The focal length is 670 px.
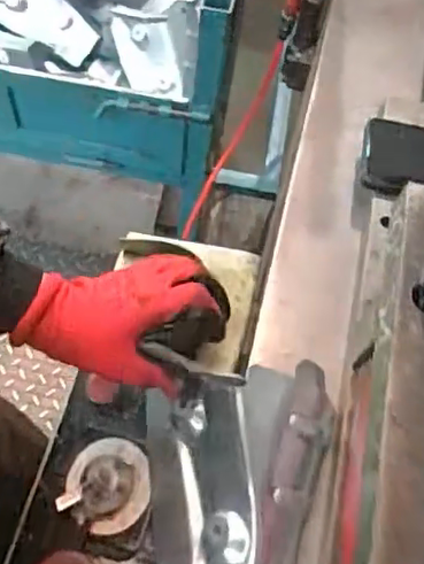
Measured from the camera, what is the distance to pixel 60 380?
810mm

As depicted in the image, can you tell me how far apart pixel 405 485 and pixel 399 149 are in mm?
346

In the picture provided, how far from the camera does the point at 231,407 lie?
512mm

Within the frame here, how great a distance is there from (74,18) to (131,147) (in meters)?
0.244

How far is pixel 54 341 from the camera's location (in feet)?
1.528

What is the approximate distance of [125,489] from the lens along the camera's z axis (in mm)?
544

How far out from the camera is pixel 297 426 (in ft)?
1.707

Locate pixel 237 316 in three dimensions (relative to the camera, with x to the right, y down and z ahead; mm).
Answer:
(21, 25, 594)

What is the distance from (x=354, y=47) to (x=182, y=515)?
52.6 centimetres

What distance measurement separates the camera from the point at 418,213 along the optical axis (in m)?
0.482

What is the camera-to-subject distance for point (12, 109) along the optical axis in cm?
103.8

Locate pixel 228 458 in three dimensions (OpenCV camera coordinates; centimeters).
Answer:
(1.0, 12.2, 51.4)

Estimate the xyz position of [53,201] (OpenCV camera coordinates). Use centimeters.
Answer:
(-36.6, -19.2, 151.6)

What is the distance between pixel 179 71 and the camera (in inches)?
40.83

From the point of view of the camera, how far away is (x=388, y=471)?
43.0 cm
